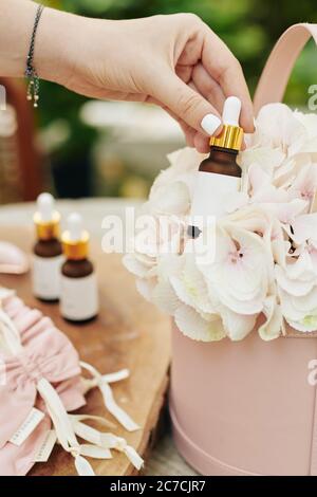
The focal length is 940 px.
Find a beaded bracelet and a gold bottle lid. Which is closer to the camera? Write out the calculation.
Beaded bracelet: pixel (30, 63), depth ≈ 70.2 cm
Gold bottle lid: pixel (75, 239), depth ≈ 77.5 cm
Depths: 70.2 < 77.5
Closer: beaded bracelet
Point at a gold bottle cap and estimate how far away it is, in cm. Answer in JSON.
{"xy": [229, 126], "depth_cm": 62.0}
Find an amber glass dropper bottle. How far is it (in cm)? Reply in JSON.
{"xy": [218, 169], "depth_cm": 61.8}
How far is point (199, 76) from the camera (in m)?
0.723
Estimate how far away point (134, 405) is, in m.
0.701
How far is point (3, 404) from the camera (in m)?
0.637
